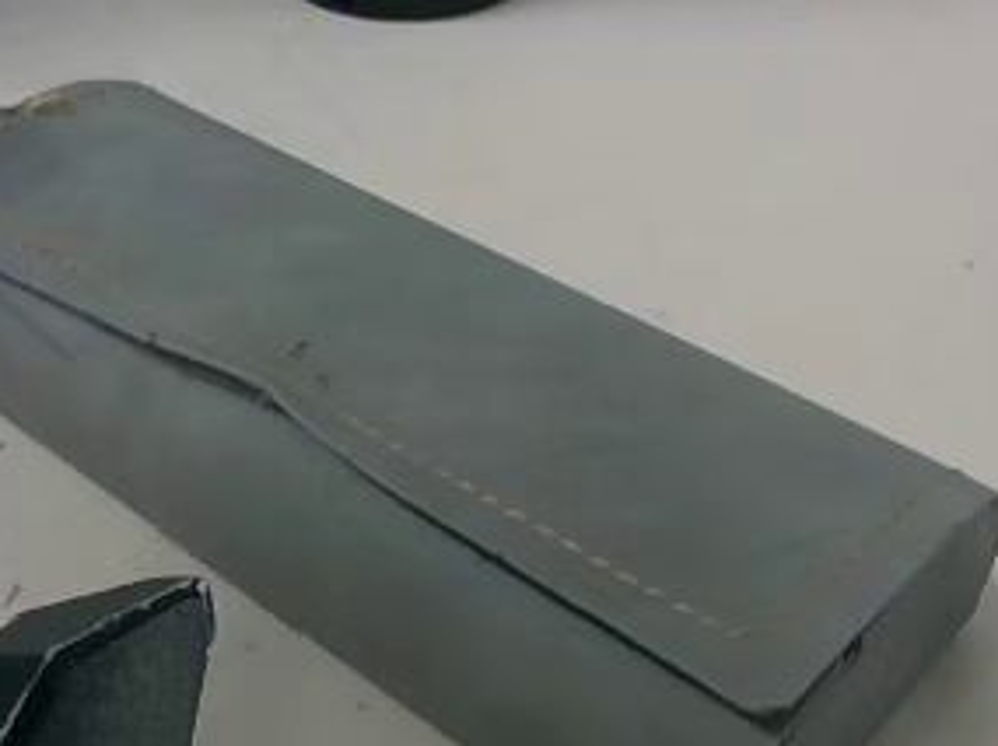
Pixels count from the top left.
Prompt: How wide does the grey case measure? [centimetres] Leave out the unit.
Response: 5.3

